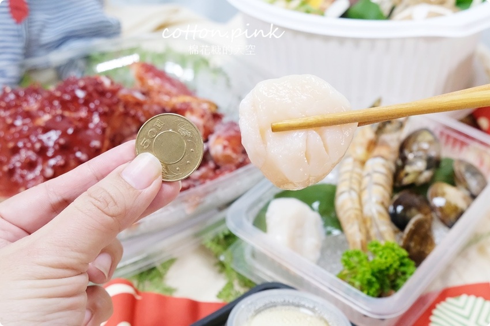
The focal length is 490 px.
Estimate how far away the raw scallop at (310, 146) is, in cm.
21.1
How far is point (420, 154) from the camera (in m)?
0.39
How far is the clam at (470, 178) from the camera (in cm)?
39.0
